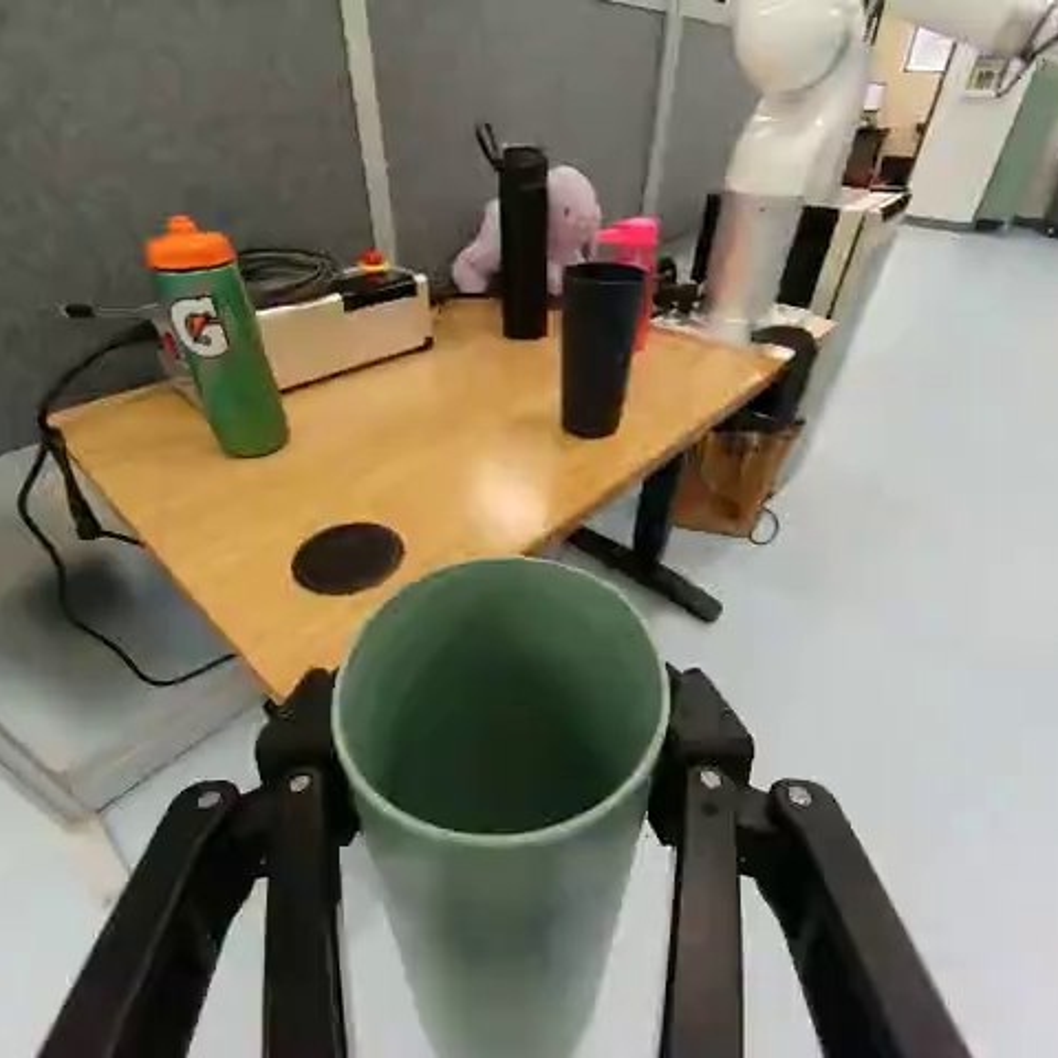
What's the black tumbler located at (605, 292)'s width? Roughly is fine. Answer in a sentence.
To fit around the black tumbler located at (605, 292), the fingers should spread 7 cm.
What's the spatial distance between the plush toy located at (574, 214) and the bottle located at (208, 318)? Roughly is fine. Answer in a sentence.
Going straight from the plush toy located at (574, 214) to the bottle located at (208, 318) covers 66 cm.
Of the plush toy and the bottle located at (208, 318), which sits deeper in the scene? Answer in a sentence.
Of the two, the plush toy and the bottle located at (208, 318), the farther is the plush toy.
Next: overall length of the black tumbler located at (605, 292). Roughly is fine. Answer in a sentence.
From one end to the other, the black tumbler located at (605, 292) is roughly 18 cm.
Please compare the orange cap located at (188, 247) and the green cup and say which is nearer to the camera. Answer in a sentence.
Measured from the camera, the closer of the orange cap located at (188, 247) and the green cup is the green cup.
